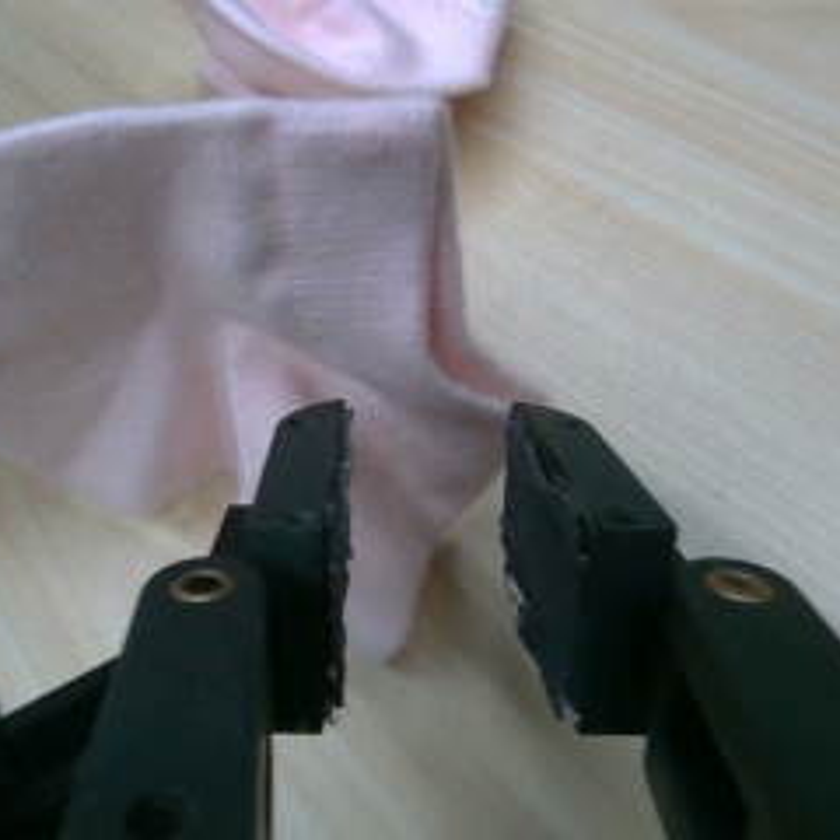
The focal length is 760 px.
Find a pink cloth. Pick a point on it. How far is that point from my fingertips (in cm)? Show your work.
Where the fingertips would meet: pixel (423, 463), depth ≈ 11.2 cm
Pink cloth: pixel (295, 47), depth ≈ 16.0 cm
Ahead = object depth − fingertip depth = 16.0 − 11.2 = 4.8 cm
Right of the fingertips ≈ -2.3 cm
Down from the fingertips ≈ -8.5 cm
Distance = √(ahead² + right² + down²) = √(4.8² + (-2.3)² + (-8.5)²) = 10.0 cm
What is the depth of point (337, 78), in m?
0.155
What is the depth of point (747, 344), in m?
0.140
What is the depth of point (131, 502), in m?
0.151
